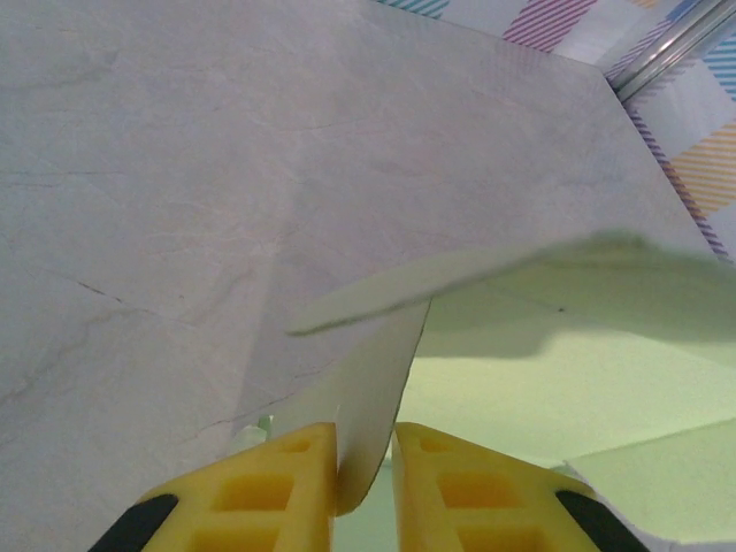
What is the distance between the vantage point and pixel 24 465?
150 mm

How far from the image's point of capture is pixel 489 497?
0.233ft

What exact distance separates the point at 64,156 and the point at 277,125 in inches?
4.54

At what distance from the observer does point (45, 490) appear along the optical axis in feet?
0.49

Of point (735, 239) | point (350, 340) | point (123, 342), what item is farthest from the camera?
point (735, 239)

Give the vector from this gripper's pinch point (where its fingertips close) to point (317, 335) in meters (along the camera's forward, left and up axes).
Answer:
(0.130, 0.022, 0.007)

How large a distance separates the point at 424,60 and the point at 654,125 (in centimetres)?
41.1

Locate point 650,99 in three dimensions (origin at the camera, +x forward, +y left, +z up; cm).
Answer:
(61.0, -39.5, 24.3)

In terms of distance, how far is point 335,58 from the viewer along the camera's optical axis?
330 mm

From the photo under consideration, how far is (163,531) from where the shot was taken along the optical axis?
5.6cm

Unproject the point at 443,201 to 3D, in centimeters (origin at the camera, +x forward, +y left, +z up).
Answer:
(31.3, -5.7, 5.2)

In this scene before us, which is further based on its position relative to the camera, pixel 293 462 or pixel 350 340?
pixel 350 340

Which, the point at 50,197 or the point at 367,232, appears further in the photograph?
the point at 367,232

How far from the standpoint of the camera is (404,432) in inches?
3.27

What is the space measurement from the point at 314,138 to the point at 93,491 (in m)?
0.22

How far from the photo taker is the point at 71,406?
164 millimetres

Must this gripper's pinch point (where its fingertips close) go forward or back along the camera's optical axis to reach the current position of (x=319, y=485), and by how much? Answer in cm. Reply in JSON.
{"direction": "back", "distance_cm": 2.6}

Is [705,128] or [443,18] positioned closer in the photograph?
[443,18]

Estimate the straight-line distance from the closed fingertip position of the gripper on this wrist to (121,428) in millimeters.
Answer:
120

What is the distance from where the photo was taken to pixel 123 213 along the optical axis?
0.20 meters

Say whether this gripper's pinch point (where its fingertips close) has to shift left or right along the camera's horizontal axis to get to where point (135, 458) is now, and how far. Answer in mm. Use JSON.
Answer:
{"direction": "left", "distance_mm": 84}

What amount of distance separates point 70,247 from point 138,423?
7.9 centimetres

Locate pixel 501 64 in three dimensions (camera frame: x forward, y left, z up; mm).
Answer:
(453, -142, 215)

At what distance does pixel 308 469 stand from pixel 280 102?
258 millimetres

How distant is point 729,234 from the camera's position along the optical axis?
1.805 ft

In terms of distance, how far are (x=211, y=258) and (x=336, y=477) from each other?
0.501 ft

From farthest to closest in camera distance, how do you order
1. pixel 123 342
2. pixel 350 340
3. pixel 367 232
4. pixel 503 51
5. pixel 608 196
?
1. pixel 503 51
2. pixel 608 196
3. pixel 367 232
4. pixel 350 340
5. pixel 123 342
